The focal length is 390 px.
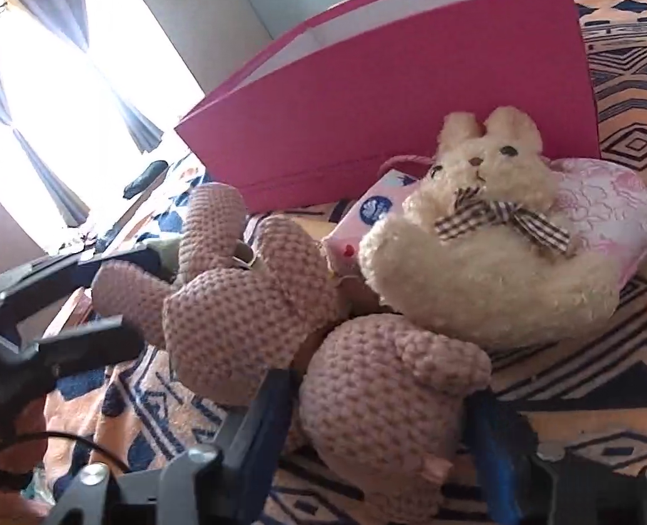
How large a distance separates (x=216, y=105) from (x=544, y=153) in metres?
0.206

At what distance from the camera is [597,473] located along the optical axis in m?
0.058

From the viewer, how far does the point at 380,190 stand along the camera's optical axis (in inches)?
6.67

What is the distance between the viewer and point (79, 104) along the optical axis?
1978 millimetres

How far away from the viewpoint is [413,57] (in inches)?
6.13

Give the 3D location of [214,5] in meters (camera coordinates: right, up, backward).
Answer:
(-0.855, 1.859, -2.267)

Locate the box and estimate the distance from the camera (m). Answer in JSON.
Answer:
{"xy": [402, 78], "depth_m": 0.168}

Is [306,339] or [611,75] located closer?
[306,339]

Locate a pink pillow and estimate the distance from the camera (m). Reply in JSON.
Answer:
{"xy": [614, 203], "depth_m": 0.107}

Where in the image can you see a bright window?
(45, 97)

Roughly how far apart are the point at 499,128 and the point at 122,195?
2.580m

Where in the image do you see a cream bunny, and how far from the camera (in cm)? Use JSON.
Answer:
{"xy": [489, 240], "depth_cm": 10.5}

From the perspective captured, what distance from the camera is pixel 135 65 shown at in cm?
216.0

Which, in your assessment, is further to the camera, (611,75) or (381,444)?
(611,75)

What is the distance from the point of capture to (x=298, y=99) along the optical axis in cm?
20.8

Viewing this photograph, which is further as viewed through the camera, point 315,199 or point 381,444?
point 315,199

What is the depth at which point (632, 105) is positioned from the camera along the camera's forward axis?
17.4 cm

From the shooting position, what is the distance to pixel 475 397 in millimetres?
94

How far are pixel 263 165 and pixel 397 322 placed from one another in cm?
19.9

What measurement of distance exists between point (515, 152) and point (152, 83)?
2.786 meters

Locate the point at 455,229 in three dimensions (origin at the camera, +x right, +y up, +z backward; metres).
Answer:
(0.039, 0.010, -0.110)
